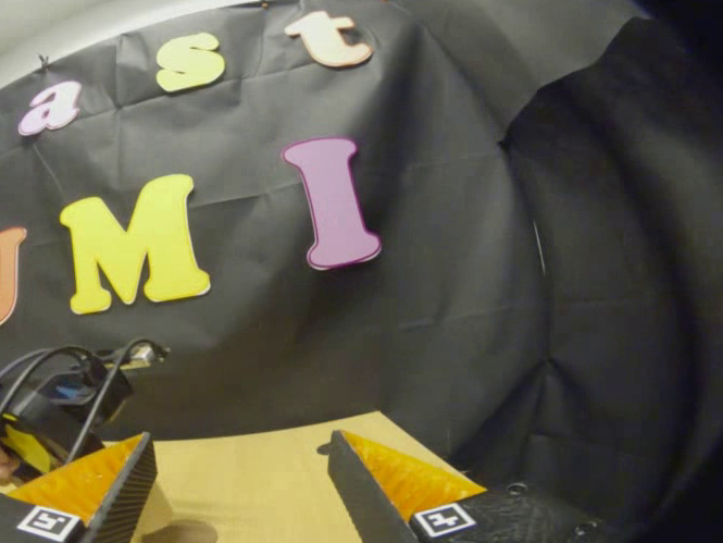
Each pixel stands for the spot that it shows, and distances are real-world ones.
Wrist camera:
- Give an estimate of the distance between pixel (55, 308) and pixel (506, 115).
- About 123.7 cm
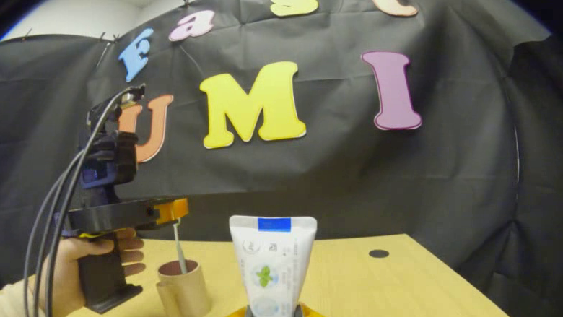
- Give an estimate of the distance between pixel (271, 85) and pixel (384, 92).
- About 37.5 cm
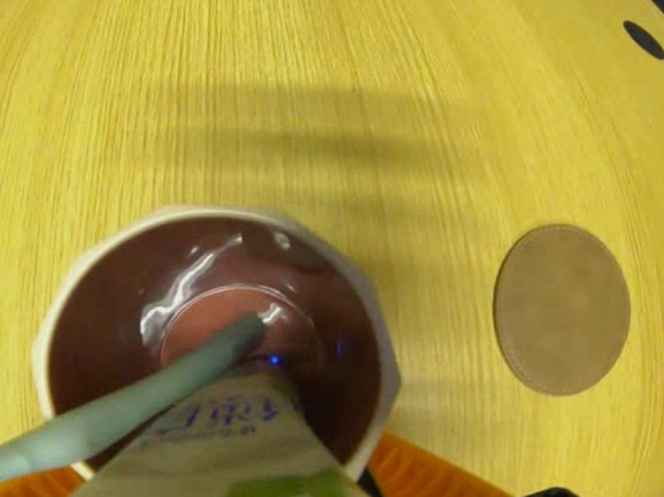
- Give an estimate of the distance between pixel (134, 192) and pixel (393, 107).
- About 15.4 cm
